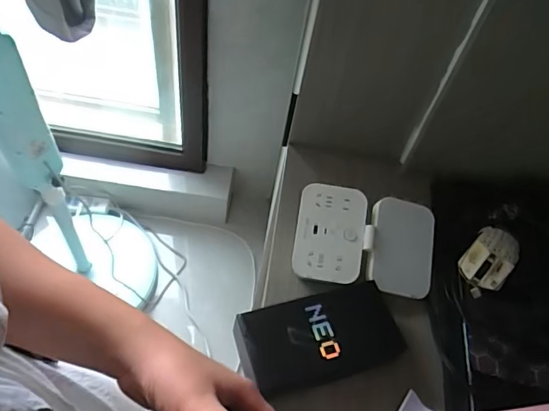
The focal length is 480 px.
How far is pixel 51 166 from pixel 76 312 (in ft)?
2.405

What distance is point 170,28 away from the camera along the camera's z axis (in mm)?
1266

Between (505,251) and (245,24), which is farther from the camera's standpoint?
(245,24)

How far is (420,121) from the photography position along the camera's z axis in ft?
2.355

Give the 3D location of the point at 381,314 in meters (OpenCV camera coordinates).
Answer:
(0.128, 0.131, 0.579)

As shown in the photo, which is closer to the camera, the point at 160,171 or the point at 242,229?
the point at 160,171

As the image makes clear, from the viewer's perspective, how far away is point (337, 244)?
0.635m

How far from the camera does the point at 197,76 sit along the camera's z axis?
1.368 m

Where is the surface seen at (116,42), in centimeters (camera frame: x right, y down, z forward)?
(-42.3, -43.7, 129.5)

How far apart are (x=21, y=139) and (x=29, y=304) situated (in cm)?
66.0

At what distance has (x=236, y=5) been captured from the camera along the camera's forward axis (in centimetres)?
119.2

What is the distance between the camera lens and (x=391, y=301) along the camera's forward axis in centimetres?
64.0

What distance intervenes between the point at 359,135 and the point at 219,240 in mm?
805

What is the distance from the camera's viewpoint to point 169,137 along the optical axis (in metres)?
1.452

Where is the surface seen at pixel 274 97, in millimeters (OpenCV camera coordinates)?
(1, -304, 1357)

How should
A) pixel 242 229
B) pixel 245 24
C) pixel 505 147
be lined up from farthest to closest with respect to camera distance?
pixel 242 229, pixel 245 24, pixel 505 147

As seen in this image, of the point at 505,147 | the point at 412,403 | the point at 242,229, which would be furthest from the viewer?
the point at 242,229

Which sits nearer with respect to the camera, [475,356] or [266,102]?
[475,356]

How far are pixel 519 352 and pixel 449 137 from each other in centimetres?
32.8

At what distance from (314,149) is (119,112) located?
2.748 feet

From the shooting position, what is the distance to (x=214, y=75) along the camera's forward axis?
135.5cm

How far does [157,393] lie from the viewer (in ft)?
1.011

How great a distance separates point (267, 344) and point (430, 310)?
22.8cm
